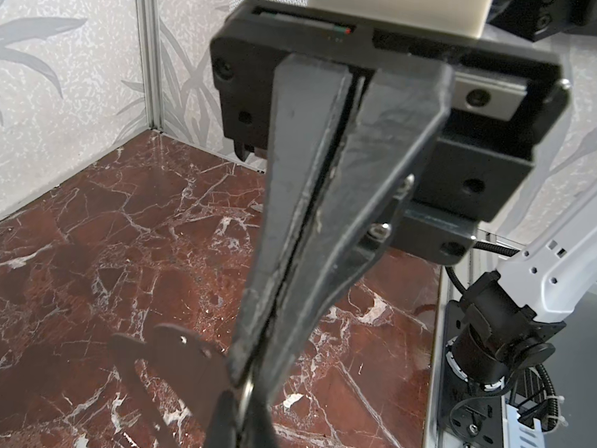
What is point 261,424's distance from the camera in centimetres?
8.0

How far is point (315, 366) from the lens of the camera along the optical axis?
0.49 m

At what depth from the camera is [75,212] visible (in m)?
0.59

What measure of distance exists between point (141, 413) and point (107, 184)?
1.425ft

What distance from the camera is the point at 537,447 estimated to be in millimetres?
484

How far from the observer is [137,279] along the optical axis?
20.69 inches

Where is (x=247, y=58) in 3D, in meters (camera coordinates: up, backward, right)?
(0.049, -0.109, -0.016)

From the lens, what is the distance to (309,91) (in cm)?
9.8

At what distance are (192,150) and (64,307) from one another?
1.455 feet

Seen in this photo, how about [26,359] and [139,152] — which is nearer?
[26,359]

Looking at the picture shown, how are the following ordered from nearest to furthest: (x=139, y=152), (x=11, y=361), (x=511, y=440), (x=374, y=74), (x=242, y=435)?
1. (x=242, y=435)
2. (x=374, y=74)
3. (x=11, y=361)
4. (x=511, y=440)
5. (x=139, y=152)

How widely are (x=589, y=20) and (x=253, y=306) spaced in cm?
19.0

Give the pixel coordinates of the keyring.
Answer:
(170, 365)

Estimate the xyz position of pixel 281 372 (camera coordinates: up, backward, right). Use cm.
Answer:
(-3.1, -8.2, -0.5)

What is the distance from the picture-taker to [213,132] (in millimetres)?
869

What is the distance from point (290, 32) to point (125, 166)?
0.71m

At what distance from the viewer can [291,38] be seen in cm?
10.7

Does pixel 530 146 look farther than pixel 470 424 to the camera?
No
